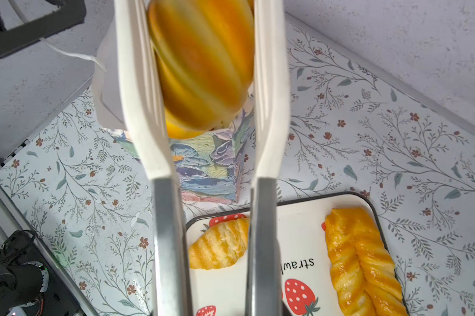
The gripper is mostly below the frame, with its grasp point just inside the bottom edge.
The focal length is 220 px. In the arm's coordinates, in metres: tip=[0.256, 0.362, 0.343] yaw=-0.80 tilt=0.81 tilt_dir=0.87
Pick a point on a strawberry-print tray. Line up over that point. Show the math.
Strawberry-print tray: pixel (218, 287)
Spot straight below the gripper: (236, 269)
Error right in the image ~ -0.034 m
Error up in the image ~ -0.027 m
Image right, in the arm's axes = (cos(yaw), sin(yaw)) = (cos(-0.80), sin(-0.80)) = (0.697, -0.717)
Image up, in the arm's axes = (-sin(yaw), cos(yaw)) = (0.717, 0.697)
Move = error right * image right + error up * image up = -0.034 * (0.697, -0.717) + (-0.027) * (0.717, 0.697) = (-0.043, 0.006) m
Goal = tip + move = (0.256, 0.362) + (-0.043, 0.006) = (0.213, 0.368) m
Distance to move = sqrt((-0.043)**2 + 0.006**2) = 0.043 m
Lined up before moving (within 0.02 m)? 0.043 >= 0.02, so no
